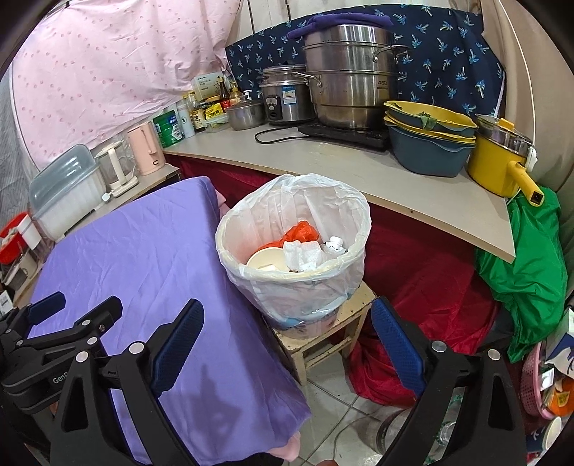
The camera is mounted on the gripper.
closer one? the spot at pixel <365, 234> / the spot at pixel <478, 271> spot at pixel <365, 234>
I'd like the distance from the camera to the white bag @ <294, 251>. (in meters) Leave out the unit. 0.318
I'd like the distance from the camera to the orange bag @ <300, 231>. (in meters) Leave out the unit. 0.375
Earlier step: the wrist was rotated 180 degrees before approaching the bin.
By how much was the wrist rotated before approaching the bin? 180 degrees
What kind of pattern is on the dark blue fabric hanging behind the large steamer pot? It has a scattered pattern of small, light-coloured motifs.
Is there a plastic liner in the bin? Yes, the bin is lined with a whitish, see-through plastic bag.
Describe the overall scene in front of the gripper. It is a cluttered kitchen area with a lined trash bin on a small wooden stool, next to a table with a purple cover. A counter behind holds metal pots, bottles and stacked basins, with red fabric hanging below it. Black gripper parts show along the bottom of the view.
From where the camera stands, is the spot at pixel <464, 175> or the point @ <266, 260> closer? point @ <266, 260>
